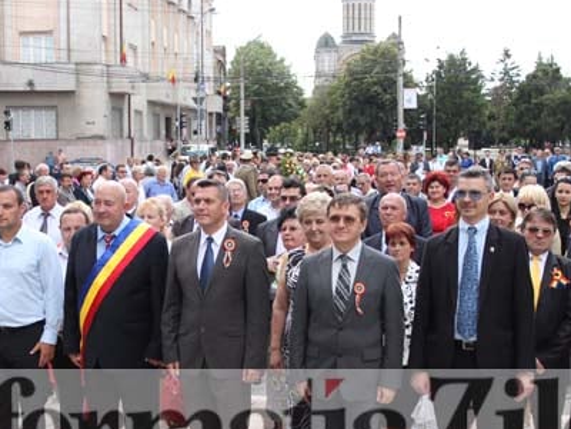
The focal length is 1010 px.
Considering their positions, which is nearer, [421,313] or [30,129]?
[421,313]

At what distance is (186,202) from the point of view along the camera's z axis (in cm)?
1068

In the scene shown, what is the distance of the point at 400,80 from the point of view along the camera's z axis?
1792 inches

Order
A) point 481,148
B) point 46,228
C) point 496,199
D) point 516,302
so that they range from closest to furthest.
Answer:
point 516,302
point 496,199
point 46,228
point 481,148

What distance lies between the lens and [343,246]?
5122 mm

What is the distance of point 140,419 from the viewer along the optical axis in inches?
232

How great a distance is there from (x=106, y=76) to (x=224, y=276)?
42.9m

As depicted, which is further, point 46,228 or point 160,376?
point 46,228

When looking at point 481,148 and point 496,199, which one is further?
point 481,148

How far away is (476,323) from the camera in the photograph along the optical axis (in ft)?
16.3

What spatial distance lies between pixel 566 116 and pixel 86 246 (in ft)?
182

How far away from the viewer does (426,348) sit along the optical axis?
16.7ft

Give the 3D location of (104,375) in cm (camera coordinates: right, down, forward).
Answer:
(-102, 91, 561)

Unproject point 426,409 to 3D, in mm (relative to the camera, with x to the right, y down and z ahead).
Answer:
(913, 1264, 6488)

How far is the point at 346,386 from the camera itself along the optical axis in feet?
16.8

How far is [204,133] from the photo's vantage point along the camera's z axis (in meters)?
74.0

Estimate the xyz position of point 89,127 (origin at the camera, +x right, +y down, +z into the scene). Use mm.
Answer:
(-9033, -3961, 46482)

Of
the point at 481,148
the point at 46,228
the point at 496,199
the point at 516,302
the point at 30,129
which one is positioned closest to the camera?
the point at 516,302

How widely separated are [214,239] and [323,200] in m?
0.73

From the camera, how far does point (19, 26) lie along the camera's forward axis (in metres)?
46.5

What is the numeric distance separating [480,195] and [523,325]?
2.21 feet

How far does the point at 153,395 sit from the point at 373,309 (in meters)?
1.52

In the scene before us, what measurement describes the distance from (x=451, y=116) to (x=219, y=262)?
186ft
